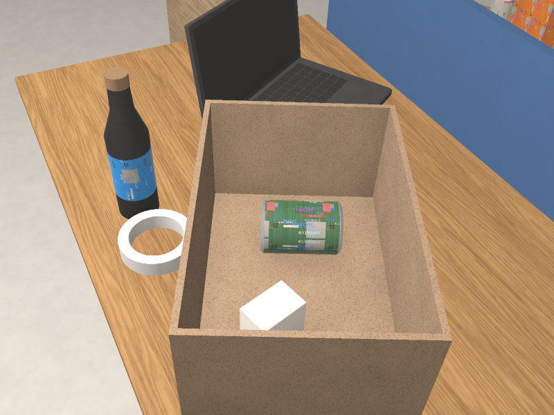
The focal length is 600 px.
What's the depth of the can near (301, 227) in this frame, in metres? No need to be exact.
0.79
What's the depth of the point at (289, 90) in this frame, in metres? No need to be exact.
1.12
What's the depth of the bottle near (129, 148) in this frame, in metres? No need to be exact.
0.79
